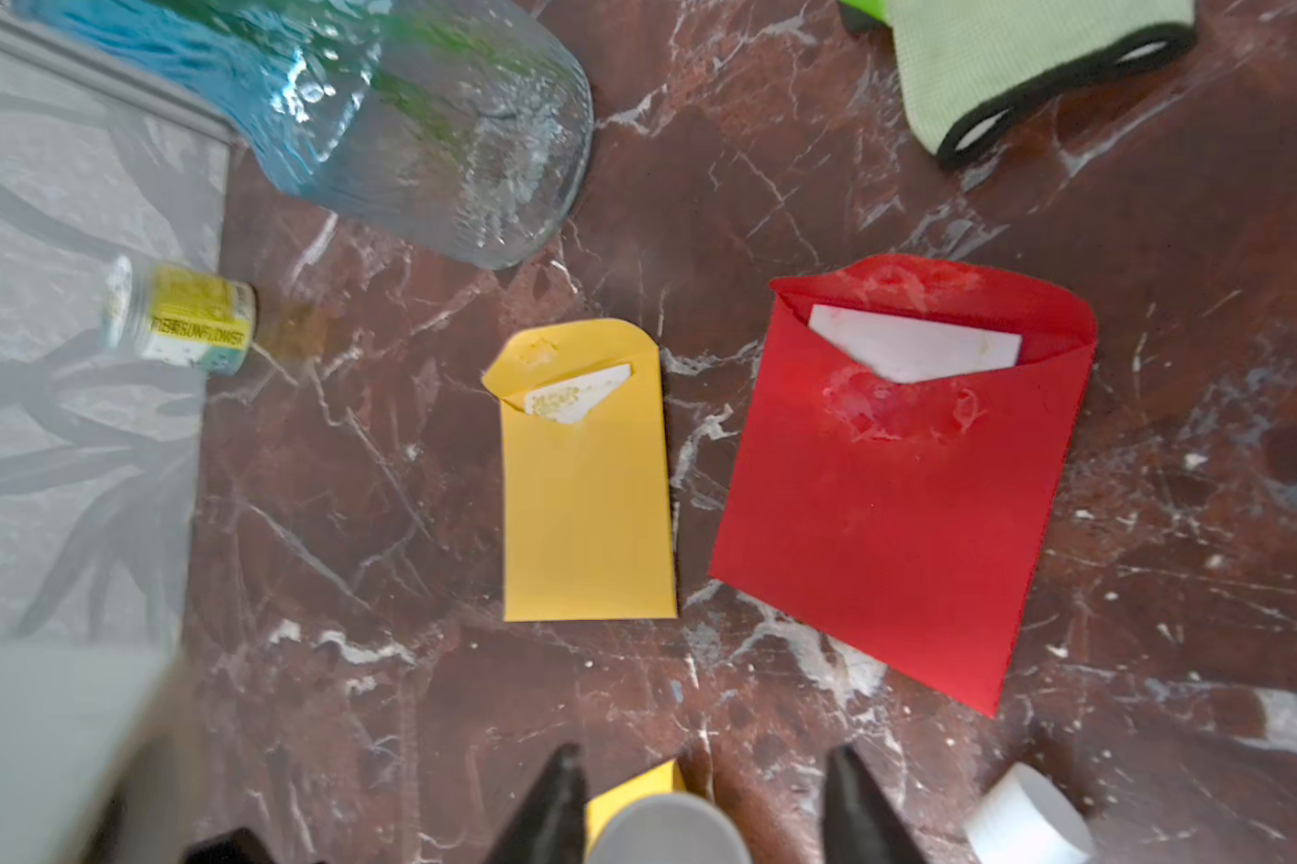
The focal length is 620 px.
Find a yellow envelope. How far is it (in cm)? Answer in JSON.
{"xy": [588, 494], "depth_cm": 29.5}
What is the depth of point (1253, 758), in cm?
15.6
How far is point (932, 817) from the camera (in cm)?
19.6
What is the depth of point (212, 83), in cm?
23.7
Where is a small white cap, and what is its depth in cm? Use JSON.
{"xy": [1028, 835], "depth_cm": 16.2}
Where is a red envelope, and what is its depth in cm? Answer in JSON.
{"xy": [894, 487], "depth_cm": 21.0}
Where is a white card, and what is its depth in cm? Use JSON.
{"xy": [913, 349], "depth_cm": 21.1}
